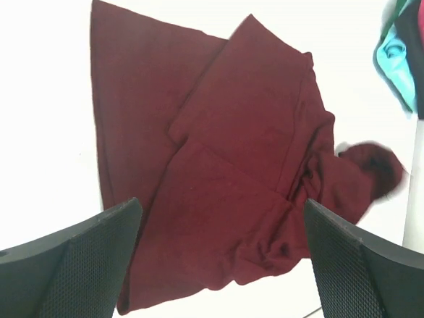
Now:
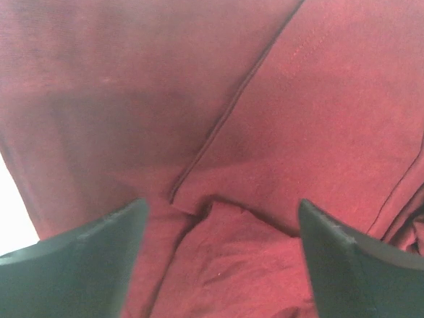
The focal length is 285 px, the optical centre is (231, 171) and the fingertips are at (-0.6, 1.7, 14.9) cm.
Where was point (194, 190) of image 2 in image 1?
[178, 129]
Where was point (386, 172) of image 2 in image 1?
[278, 141]
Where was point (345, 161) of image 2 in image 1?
[254, 128]
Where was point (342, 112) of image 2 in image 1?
[249, 100]
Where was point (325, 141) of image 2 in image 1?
[242, 114]
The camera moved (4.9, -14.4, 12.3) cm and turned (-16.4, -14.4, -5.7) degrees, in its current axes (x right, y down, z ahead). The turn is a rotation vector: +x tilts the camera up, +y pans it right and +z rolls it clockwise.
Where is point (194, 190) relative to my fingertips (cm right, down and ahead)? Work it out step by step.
In image 1: (178, 129)
Lens distortion: small
Without the rotation = (178, 129) rotated by (16.4, 14.4, 5.7) degrees = (258, 38)
Disparity in y = 38 − 190 = -152 px
Pixels from centre = 38 − 171 = -133 px
Depth = (focal length × move down − pixels from centre × move ahead) ÷ disparity = (285 × (-14.4) − (-133) × 12.3) ÷ (-152) = (-4104 − (-1635.9)) ÷ (-152) = -2468.1 ÷ (-152) = 16.2 cm
Right of the camera = (x − centre x) × depth ÷ focal length = (194 − 231) × 16.2 ÷ 285 = -2.1 cm
Down from the camera = (y − centre y) × depth ÷ focal length = (190 − 171) × 16.2 ÷ 285 = 1.1 cm
From the fingertips = (right, down, depth) − fingertips = (-2.1, 1.1, 16.2) − (-0.6, 1.7, 14.9) = (-1.5, -0.6, 1.3) cm
Would closing now pinch that exact spot? maybe
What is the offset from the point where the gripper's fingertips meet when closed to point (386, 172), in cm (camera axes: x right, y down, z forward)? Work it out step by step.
In image 1: (278, 141)
Lens distortion: small
Without the rotation = (278, 141) rotated by (16.4, 14.4, 5.7) degrees = (372, 57)
Disparity in y = 57 − 172 = -115 px
Pixels from centre = 57 − 171 = -114 px
Depth = (focal length × move down − pixels from centre × move ahead) ÷ disparity = (285 × (-14.4) − (-114) × 12.3) ÷ (-115) = (-4104 − (-1402.2)) ÷ (-115) = -2701.8 ÷ (-115) = 23.5 cm
Right of the camera = (x − centre x) × depth ÷ focal length = (386 − 231) × 23.5 ÷ 285 = 12.8 cm
Down from the camera = (y − centre y) × depth ÷ focal length = (172 − 171) × 23.5 ÷ 285 = 0.1 cm
From the fingertips = (right, down, depth) − fingertips = (12.8, 0.1, 23.5) − (-0.6, 1.7, 14.9) = (13.4, -1.6, 8.6) cm
Would closing now pinch that exact spot? no
